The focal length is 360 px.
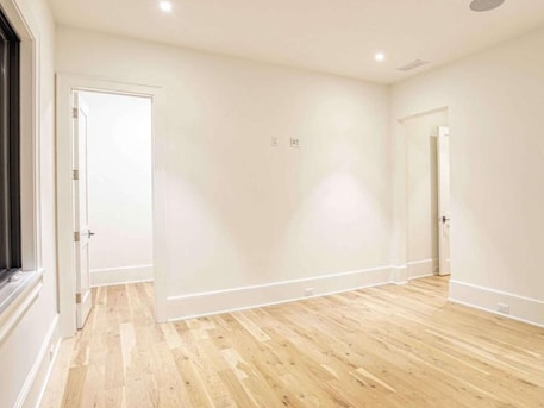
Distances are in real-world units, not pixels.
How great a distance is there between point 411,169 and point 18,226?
4.77 m

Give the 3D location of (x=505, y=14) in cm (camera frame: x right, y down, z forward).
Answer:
(211, -171, 295)

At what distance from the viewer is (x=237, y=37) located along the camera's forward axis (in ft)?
12.0

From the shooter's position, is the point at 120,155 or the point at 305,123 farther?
the point at 120,155

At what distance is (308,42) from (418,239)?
11.3ft

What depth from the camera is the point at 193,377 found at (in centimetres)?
278

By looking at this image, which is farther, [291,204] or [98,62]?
[291,204]

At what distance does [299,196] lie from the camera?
4.60 m

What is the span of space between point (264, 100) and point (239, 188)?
3.73 ft

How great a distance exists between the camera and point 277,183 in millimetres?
4470

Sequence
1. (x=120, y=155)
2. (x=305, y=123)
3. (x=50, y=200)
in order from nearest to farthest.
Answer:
1. (x=50, y=200)
2. (x=305, y=123)
3. (x=120, y=155)

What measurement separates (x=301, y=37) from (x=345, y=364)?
10.2 feet

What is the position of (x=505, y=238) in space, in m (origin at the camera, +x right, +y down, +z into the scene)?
(2.50, 0.37, 3.59)

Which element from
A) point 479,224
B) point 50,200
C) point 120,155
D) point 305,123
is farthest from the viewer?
point 120,155

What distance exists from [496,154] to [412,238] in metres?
2.05

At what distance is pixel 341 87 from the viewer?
191 inches

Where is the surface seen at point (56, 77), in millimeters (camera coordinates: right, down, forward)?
(-2005, -1194, 3540)

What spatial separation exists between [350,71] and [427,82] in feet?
3.41

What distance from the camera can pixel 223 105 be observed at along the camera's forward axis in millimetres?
4178

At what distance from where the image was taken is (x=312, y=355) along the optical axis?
3023mm

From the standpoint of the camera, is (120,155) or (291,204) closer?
(291,204)

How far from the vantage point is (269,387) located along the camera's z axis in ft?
8.44

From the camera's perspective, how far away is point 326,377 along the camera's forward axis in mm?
2639
